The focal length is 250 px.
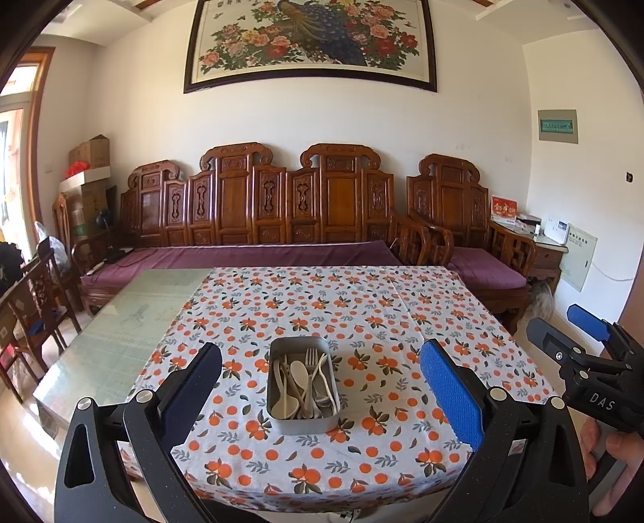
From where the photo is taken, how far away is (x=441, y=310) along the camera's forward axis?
0.704m

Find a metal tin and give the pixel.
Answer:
(302,418)

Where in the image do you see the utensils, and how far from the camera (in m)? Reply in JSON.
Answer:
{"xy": [306, 380], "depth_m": 0.464}

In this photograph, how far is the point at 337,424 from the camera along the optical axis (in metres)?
0.382

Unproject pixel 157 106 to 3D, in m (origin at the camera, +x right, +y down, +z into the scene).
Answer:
(-1.254, -1.276, 1.249)

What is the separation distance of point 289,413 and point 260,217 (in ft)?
4.486

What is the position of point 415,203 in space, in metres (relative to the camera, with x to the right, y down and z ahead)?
(0.642, -0.478, 1.557)

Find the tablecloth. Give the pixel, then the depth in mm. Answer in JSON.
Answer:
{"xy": [403, 306], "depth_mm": 730}

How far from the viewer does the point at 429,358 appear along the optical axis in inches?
4.05

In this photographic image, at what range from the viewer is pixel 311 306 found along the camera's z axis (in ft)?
2.389

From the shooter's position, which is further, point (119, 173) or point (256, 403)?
point (119, 173)

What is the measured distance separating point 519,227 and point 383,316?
162.2 cm

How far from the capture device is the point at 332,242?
5.242ft

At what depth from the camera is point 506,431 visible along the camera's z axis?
0.153 ft

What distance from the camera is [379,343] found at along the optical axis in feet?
1.907

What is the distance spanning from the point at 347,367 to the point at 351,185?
128.1cm

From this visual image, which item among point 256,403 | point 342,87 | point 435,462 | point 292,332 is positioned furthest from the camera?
point 342,87

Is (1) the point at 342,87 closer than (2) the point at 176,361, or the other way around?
(2) the point at 176,361

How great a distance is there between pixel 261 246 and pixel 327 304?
0.930m

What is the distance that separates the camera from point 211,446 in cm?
31.6
